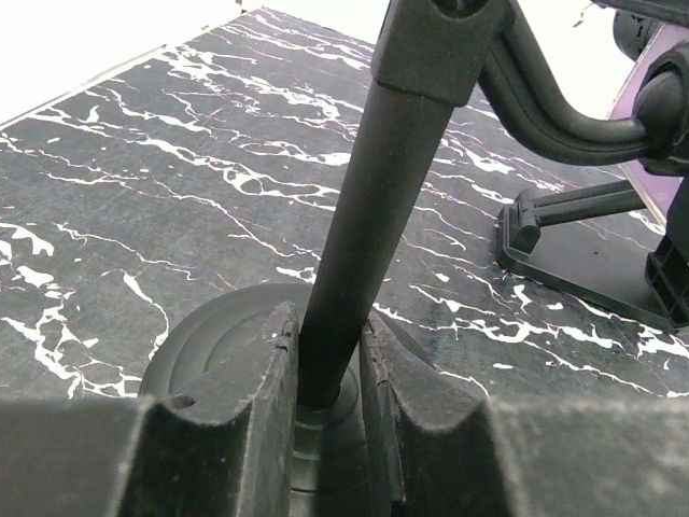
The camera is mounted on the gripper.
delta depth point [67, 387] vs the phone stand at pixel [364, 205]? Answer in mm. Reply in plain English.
Depth difference is 62 millimeters.
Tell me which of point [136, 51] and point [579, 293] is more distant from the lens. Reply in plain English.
The farther one is point [136, 51].
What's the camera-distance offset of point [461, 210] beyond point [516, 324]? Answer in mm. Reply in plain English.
by 77 millimeters
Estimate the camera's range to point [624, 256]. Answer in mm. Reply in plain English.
I'd say 314 millimeters.
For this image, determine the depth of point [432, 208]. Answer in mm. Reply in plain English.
Somewhere near 311 millimeters.
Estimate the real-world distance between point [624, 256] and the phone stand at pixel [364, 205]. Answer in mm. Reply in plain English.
About 289 millimeters apart.
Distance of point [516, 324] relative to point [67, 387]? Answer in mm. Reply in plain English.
Close to 204 millimeters.
